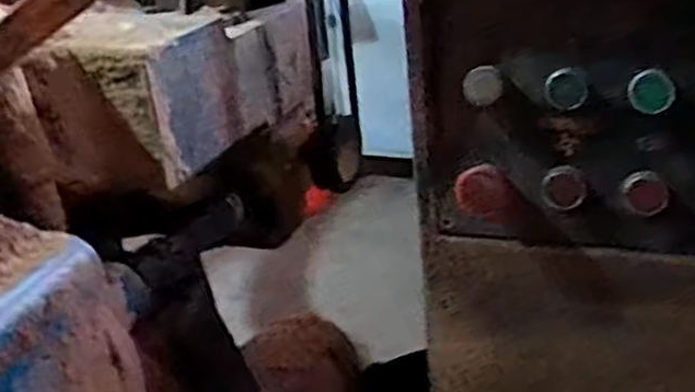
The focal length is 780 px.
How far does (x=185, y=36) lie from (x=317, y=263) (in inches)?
66.64

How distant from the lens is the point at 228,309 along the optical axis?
236.1 cm

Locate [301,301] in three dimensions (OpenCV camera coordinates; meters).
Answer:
(-0.133, 0.304, 2.312)

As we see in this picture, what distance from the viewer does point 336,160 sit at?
95.6 cm

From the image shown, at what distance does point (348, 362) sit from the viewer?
4.444 feet

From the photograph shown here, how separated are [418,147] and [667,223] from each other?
183mm

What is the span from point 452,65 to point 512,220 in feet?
0.400

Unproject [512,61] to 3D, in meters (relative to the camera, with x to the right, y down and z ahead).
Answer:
(0.115, -0.093, 0.532)

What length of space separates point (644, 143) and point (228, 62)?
0.446 metres

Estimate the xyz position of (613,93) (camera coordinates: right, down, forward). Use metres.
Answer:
(0.180, -0.070, 0.522)

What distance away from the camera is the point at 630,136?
0.531 meters

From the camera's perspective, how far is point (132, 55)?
68.4 cm

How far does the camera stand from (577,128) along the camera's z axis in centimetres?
54.0

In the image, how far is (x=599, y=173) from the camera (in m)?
0.542

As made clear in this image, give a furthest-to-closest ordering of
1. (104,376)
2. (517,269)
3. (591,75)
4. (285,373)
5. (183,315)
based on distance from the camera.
(285,373), (183,315), (104,376), (517,269), (591,75)

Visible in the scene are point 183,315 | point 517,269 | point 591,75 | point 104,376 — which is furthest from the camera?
point 183,315

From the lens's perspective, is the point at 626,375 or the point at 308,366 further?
the point at 308,366

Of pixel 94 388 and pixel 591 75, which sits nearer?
pixel 591 75

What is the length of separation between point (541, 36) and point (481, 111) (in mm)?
71

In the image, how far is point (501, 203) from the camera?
21.91 inches

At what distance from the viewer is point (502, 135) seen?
561 mm

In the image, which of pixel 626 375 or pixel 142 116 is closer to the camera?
pixel 626 375

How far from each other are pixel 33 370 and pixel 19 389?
16mm
